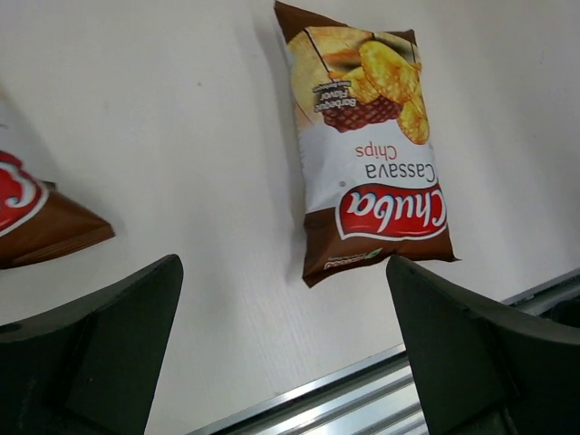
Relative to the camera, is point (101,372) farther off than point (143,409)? nope
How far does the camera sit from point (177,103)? 36.1 cm
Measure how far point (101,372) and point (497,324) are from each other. 9.4 cm
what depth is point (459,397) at 9.0 cm
